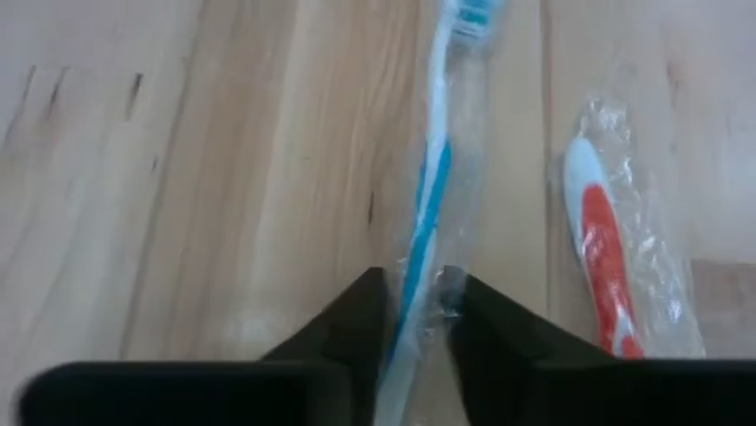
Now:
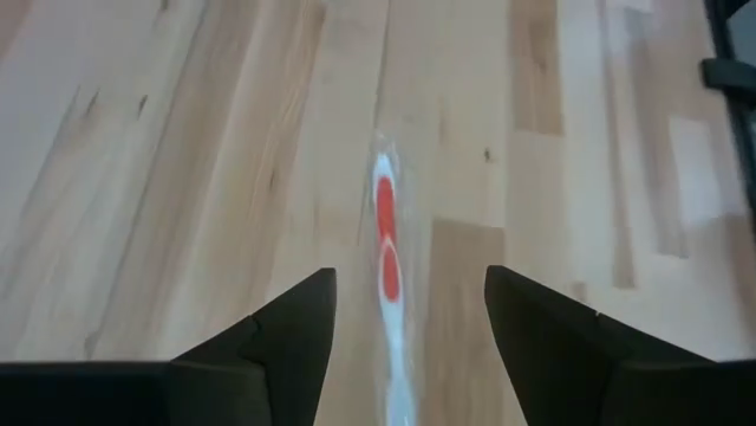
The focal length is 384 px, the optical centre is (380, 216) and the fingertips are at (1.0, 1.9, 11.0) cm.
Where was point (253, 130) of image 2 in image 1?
[327, 116]
